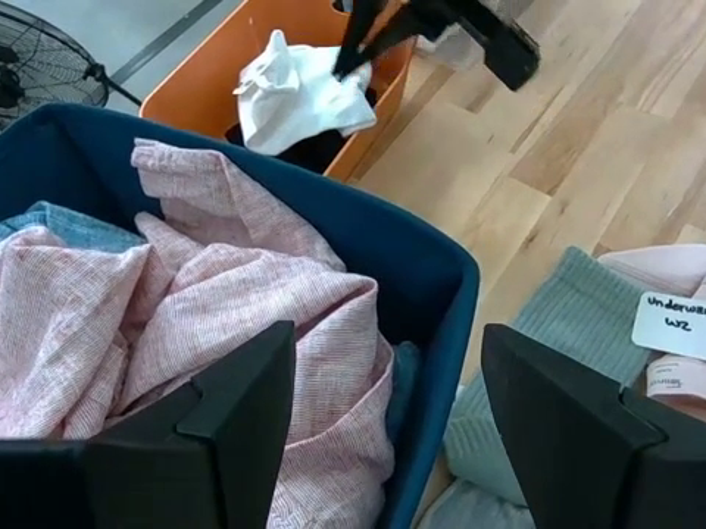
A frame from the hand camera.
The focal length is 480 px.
Pixel <512, 406> — depth?
Answer: 0.089m.
From where this photo was taken, how far away is pixel <162, 55>?
Answer: 1.758m.
Could you estimate how far pixel <187, 119> is from the camera?
Answer: 0.374m.
Camera distance of pixel <346, 141>?
Answer: 0.356m.
Find the distance between pixel <693, 36> and the camera.
Answer: 0.435m.
Which is closer: pixel <147, 50>, pixel <436, 143>?
Answer: Pixel <436, 143>.
what is distance between pixel <693, 36> and pixel <512, 406>
Answer: 0.503m.
